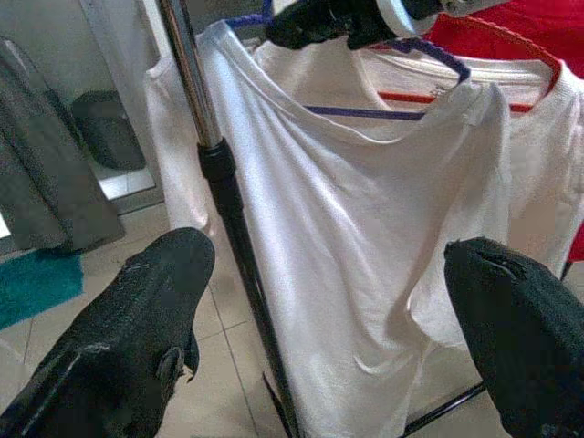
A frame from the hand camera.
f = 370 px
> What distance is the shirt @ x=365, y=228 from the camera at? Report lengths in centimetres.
44 centimetres
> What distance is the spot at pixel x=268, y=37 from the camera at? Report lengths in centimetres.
30 centimetres
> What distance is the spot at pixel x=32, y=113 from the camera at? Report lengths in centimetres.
96 centimetres
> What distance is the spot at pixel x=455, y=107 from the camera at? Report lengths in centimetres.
34 centimetres
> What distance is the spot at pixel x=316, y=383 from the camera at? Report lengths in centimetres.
58 centimetres
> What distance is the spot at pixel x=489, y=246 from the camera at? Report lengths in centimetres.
9 centimetres
